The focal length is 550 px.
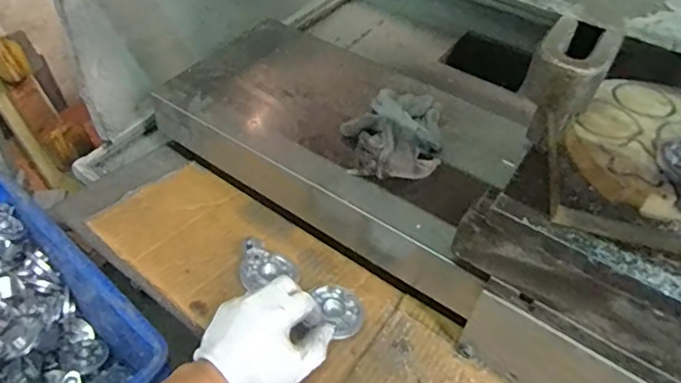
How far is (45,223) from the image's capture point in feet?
2.26

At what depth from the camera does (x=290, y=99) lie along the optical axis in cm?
71.0

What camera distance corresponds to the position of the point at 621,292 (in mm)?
454

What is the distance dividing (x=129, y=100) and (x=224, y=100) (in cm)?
17.1

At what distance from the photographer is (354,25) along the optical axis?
1069 millimetres

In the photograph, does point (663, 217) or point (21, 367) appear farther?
point (21, 367)

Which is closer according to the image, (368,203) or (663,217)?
(663,217)

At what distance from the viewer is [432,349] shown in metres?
0.59

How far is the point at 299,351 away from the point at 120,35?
0.47m

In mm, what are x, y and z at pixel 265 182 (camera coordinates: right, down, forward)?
(-92, -11, 668)

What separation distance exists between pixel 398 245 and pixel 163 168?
327 millimetres

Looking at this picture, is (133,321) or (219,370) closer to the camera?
(219,370)

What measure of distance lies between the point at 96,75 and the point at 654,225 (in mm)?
636

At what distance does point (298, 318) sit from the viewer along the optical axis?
0.52 m

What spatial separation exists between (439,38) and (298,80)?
1.464ft

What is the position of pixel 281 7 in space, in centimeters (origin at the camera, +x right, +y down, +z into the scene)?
(-10.9, -33.6, 97.7)

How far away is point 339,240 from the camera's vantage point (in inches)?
26.29

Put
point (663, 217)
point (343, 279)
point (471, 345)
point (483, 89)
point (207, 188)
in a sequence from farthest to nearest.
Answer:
point (483, 89), point (207, 188), point (343, 279), point (471, 345), point (663, 217)

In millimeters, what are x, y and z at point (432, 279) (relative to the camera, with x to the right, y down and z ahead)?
(99, 95, 642)

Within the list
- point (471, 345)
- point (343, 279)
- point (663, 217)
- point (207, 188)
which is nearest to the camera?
point (663, 217)

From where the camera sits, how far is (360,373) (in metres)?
0.55

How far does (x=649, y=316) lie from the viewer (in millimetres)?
454

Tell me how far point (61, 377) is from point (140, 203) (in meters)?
0.28
